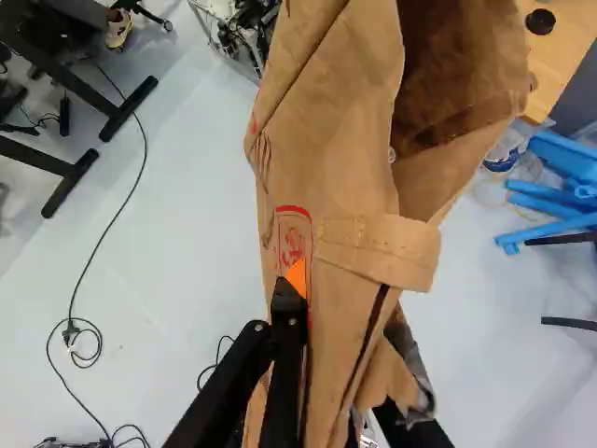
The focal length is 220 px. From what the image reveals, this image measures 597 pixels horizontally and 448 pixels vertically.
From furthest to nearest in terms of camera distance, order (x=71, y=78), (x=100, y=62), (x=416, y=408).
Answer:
1. (x=100, y=62)
2. (x=71, y=78)
3. (x=416, y=408)

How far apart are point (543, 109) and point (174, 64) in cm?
207.8

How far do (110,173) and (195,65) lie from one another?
949mm

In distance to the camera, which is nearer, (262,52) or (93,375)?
(262,52)

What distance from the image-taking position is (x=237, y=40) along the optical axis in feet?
4.561

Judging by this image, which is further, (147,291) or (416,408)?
(147,291)

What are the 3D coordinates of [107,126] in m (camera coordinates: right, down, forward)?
(-1.360, -0.721, 1.511)

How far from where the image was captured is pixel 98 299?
137.0cm

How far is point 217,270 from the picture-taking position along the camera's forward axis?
4.372 feet

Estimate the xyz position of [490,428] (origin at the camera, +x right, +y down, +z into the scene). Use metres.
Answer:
(0.920, 0.988, 1.081)

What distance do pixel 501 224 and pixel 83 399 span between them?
260.6cm

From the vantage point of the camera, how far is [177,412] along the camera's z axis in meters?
1.232

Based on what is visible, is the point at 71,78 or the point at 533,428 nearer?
the point at 533,428

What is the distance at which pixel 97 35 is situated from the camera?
1688 mm

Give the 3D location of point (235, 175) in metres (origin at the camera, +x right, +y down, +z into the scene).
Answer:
(-0.448, -0.359, 1.416)

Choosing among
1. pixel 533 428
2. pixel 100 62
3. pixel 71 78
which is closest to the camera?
pixel 533 428

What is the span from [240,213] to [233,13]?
1024 millimetres

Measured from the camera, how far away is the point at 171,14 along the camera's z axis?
1.674 metres

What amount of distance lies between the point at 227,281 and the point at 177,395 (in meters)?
0.683

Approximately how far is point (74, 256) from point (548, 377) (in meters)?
2.814

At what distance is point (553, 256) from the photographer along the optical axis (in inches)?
45.58

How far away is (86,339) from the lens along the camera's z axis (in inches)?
52.59

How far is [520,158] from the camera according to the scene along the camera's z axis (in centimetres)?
122.0
